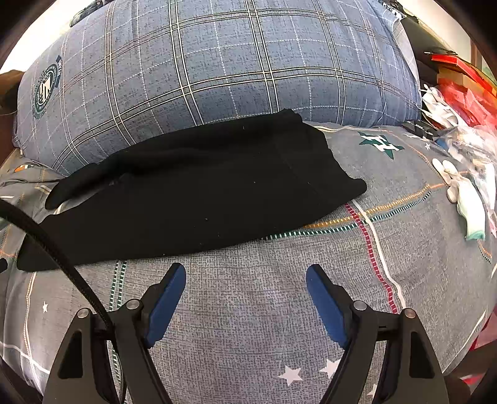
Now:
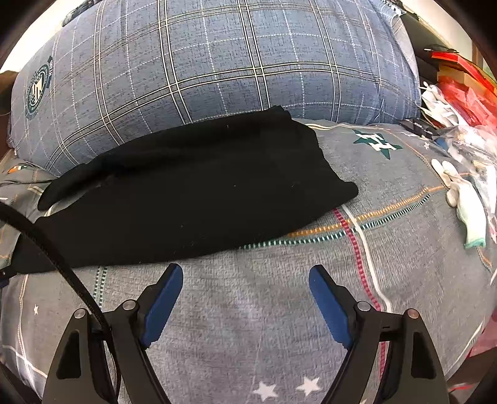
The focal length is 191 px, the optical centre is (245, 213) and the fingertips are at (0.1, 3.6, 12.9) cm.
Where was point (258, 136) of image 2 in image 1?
[270, 138]
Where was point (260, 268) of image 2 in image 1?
[282, 257]
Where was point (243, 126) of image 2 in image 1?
[256, 128]
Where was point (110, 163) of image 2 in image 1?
[123, 162]
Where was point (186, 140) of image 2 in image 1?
[200, 141]
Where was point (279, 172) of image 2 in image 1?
[294, 170]
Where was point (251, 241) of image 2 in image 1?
[271, 232]
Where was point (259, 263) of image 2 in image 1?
[281, 252]
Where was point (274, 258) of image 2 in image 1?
[295, 248]
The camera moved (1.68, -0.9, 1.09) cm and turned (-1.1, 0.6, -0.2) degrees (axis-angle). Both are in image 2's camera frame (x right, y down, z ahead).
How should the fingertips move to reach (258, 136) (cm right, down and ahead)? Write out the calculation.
Match in image 1: (270, 138)
Lens distortion: too large to triangulate
Depth: about 22.9 cm
Right of the camera: about 1.6 cm
Down from the camera: about -9.7 cm
From the fingertips = (right, down, depth) - fingertips = (1.6, -9.7, 22.9) - (0.1, 3.6, 12.9) = (1.5, -13.3, 10.0) cm
Between the fingers? no
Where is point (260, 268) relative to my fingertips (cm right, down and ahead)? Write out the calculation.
Match in image 1: (282, 257)
Lens distortion: small
Corrected for the turn = (282, 257) rotated by (1.1, -0.6, 0.2) degrees = (280, 253)
Disparity in x = 280 - 260 = 20 px
Pixels from centre = 280 - 245 = 35 px
Depth = (focal length * move right - pixels from centre * move ahead) / disparity = (191 * 1.68 - 35 * 1.09) / 20 = (320.88 - 38.15) / 20 = 282.73 / 20 = 14.1 cm
Right of the camera = (x - centre x) * depth / focal length = (260 - 245) * 14.1 / 191 = 1.1 cm
Down from the camera = (y - centre y) * depth / focal length = (268 - 213) * 14.1 / 191 = 4.1 cm
From the fingertips = (right, down, depth) - fingertips = (1.1, 4.1, 14.1) - (0.1, 3.6, 12.9) = (1.0, 0.5, 1.2) cm
Between the fingers? maybe
